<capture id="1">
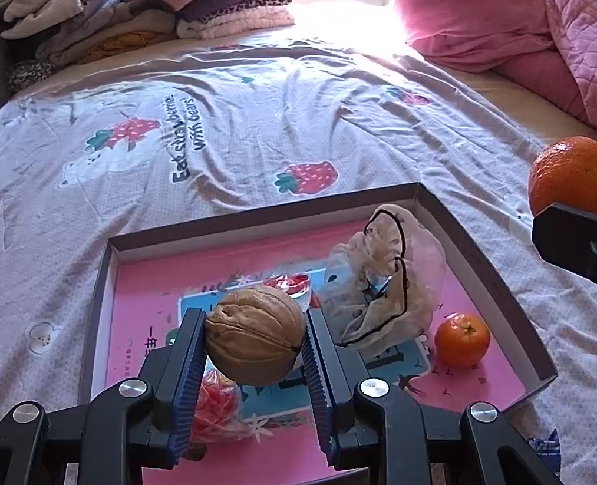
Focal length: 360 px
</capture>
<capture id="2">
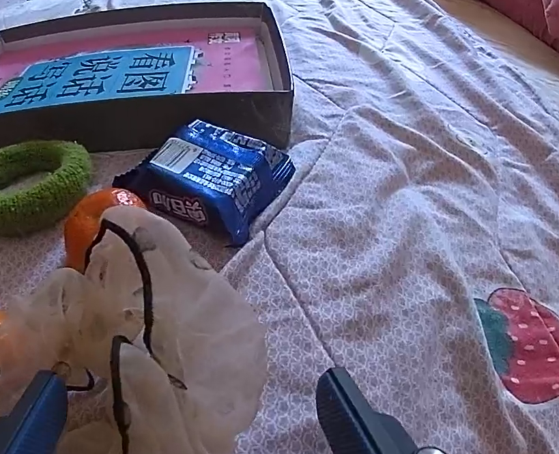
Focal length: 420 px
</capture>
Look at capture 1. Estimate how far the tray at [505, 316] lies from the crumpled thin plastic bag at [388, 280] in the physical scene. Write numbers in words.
Ten centimetres.

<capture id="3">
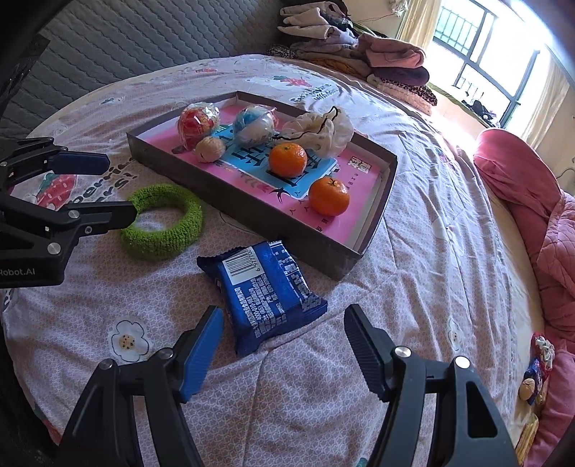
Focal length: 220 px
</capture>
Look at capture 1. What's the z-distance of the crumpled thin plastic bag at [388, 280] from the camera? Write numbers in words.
Twenty-four centimetres.

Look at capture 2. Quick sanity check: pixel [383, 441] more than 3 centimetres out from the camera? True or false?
True.

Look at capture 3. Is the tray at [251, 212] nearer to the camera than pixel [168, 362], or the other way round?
Pixel [168, 362].

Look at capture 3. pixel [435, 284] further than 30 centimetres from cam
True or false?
False.

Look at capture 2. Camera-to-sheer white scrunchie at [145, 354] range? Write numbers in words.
Ten centimetres.

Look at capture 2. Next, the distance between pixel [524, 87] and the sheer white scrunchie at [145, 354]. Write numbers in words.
Forty-five centimetres.

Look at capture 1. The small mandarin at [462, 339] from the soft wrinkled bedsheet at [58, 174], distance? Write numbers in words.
Fifty centimetres.

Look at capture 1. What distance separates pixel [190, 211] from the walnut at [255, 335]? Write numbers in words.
Twenty-eight centimetres.

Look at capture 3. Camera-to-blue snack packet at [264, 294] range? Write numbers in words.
Thirteen centimetres.

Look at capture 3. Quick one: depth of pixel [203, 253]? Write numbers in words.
Sixteen centimetres.

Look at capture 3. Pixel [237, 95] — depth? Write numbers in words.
Thirty-two centimetres.

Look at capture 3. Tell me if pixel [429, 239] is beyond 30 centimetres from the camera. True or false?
False.

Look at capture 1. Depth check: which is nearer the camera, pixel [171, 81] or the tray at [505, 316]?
The tray at [505, 316].

